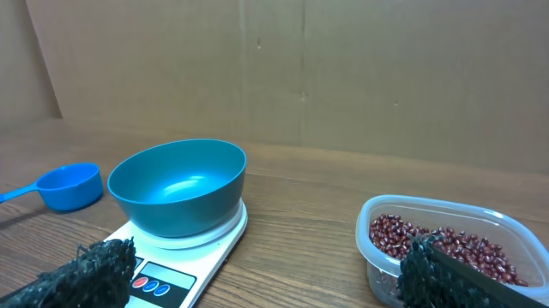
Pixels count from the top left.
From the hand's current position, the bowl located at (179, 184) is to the left.
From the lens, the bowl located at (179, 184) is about 16.6 inches away.
